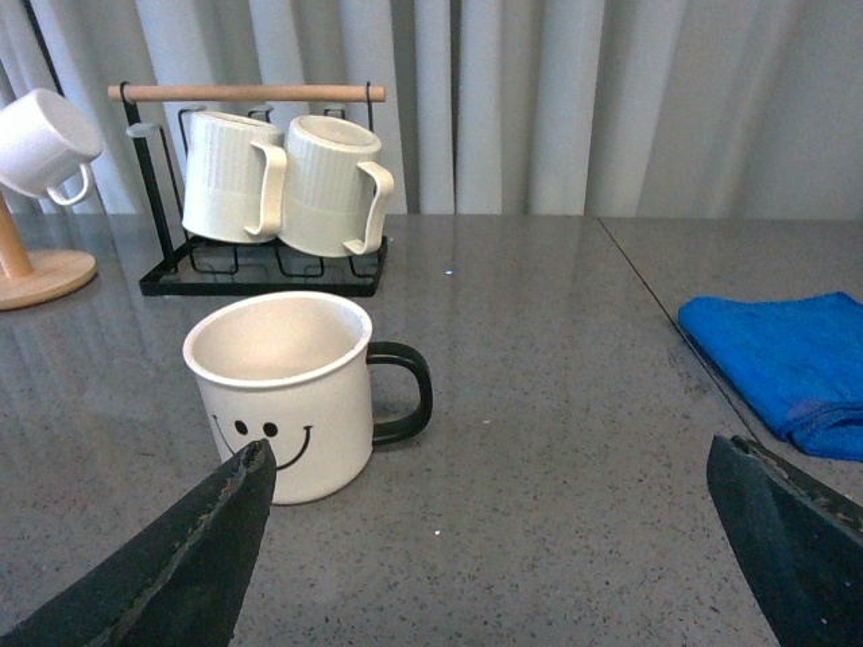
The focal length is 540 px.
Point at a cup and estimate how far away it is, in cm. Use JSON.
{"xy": [286, 394], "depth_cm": 24.6}
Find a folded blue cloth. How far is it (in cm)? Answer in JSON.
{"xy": [789, 357], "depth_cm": 37.9}
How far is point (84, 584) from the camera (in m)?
0.064
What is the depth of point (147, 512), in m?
0.283
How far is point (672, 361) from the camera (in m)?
0.412
